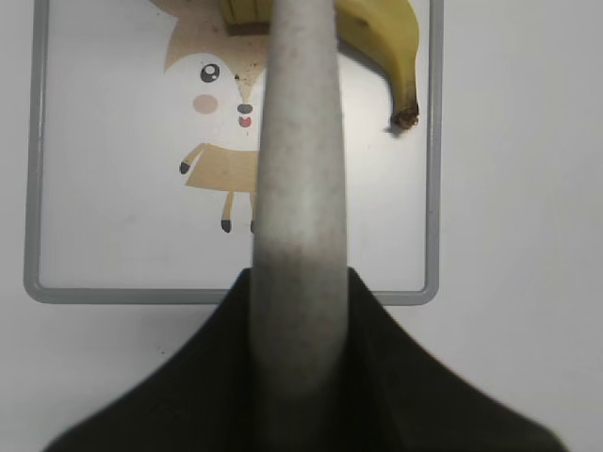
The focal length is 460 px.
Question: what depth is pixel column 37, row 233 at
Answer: 0.251 m

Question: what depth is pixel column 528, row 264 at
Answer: 0.263 m

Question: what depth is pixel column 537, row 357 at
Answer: 0.263 m

